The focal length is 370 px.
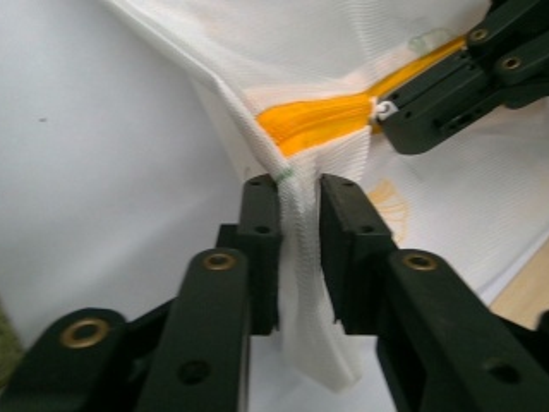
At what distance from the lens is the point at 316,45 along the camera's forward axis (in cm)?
17.3

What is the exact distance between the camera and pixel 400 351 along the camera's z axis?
6.6 cm

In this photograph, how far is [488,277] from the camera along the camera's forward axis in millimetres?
182

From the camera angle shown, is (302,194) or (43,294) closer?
(302,194)

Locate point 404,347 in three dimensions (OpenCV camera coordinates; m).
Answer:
(0.023, 0.025, 0.066)

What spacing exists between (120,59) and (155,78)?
0.059ft

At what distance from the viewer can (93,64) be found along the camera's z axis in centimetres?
16.5

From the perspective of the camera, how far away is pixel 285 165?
0.338ft

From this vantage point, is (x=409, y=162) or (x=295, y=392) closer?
(x=295, y=392)

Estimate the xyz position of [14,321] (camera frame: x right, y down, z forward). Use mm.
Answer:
(-85, 38, 121)

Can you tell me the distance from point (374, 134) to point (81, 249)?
0.437ft

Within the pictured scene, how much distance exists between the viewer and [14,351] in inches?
4.38

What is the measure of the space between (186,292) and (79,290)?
0.280 feet

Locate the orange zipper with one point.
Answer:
(313, 121)

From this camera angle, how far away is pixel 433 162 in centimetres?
19.0

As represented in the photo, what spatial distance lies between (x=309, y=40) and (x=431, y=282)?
140mm

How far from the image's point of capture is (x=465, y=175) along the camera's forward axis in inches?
7.65

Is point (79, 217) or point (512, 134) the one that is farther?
point (512, 134)
